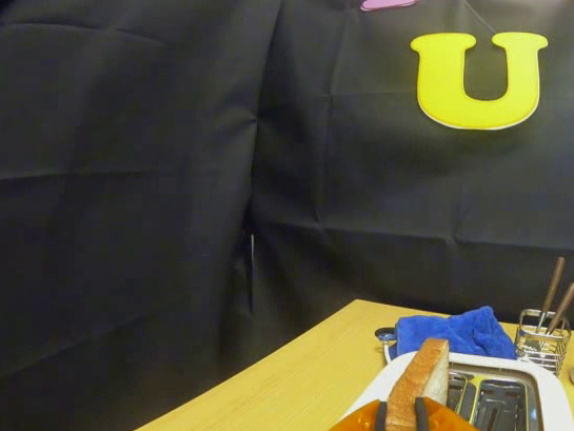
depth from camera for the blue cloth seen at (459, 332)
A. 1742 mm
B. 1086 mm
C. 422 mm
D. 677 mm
C
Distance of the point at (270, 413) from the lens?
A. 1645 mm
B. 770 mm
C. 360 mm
C
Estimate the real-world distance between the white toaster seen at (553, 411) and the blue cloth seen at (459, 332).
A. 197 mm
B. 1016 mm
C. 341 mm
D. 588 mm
C
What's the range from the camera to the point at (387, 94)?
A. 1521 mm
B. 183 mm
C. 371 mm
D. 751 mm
D
